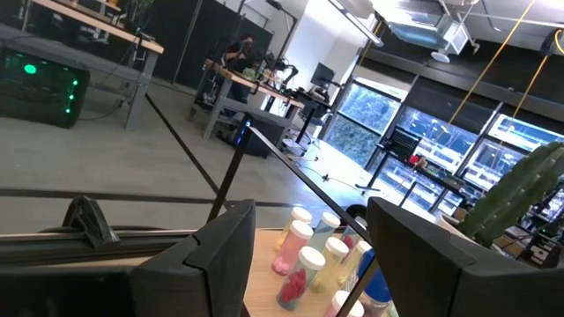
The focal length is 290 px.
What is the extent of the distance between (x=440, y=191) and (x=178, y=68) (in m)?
4.206

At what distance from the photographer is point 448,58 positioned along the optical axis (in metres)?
4.482

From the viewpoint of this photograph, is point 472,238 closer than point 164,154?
Yes

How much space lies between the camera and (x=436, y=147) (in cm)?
440.6

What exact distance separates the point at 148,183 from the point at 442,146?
4.137m

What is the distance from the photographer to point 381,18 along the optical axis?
492.4cm

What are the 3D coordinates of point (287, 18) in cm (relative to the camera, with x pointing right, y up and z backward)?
(4.6, 217.4, -430.5)

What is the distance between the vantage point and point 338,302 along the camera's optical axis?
230 mm

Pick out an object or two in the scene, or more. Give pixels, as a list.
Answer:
- windows [493,144]

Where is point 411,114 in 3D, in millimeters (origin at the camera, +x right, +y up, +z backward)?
(2083, 782, -4688)

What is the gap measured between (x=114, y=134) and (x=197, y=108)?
1943 mm

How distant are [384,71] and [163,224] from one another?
4.573 metres

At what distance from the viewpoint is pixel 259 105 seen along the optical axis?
12.609 ft

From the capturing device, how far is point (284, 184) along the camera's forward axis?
133.01 inches

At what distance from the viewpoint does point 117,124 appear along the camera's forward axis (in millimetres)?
2743

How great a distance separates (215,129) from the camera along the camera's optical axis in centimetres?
376.8

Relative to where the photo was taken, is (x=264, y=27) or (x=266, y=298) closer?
(x=266, y=298)

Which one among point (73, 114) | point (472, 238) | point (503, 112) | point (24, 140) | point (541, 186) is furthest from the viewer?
point (503, 112)
